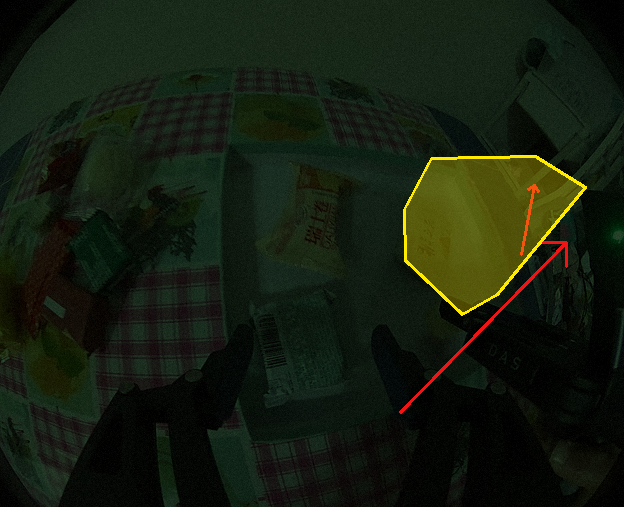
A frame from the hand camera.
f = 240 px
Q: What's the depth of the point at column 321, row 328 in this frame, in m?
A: 0.148
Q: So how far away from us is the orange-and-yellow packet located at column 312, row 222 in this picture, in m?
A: 0.158
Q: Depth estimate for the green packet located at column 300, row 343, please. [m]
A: 0.141
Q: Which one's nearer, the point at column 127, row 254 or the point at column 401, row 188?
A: point at column 127, row 254
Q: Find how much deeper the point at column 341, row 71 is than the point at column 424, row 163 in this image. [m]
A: 0.064
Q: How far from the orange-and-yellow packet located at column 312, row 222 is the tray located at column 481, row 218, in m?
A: 0.236
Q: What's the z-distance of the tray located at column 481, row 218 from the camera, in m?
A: 0.244
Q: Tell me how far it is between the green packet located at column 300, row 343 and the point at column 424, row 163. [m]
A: 0.251
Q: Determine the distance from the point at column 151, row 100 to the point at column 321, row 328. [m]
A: 0.355
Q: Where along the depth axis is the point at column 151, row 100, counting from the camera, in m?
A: 0.211
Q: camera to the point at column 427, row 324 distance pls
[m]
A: 0.196
